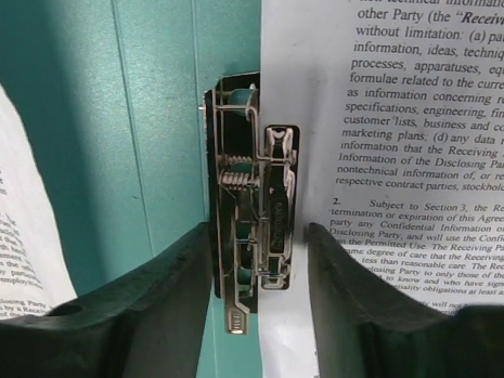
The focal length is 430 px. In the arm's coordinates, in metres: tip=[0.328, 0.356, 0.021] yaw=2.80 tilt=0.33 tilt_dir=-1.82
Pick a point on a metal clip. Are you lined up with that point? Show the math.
Metal clip: pixel (253, 173)
Spot straight below the gripper: (259, 234)
Gap right in the image ~ -0.001 m
Gap up in the image ~ 0.027 m
Image right, in the arm's axes = (cos(yaw), sin(yaw)) = (cos(2.80), sin(2.80)) = (-0.942, 0.335)
Image up, in the arm's axes = (-sin(yaw), cos(yaw)) = (-0.335, -0.942)
Move = gap right * image right + gap up * image up = -0.001 * (-0.942, 0.335) + 0.027 * (-0.335, -0.942) = (-0.008, -0.026) m
Target = tip + move = (0.328, 0.356) + (-0.008, -0.026) = (0.320, 0.330) m
Length of the move = sqrt((-0.008)**2 + (-0.026)**2) = 0.027 m
Lined up (within 0.02 m)? 0.027 >= 0.02, so no
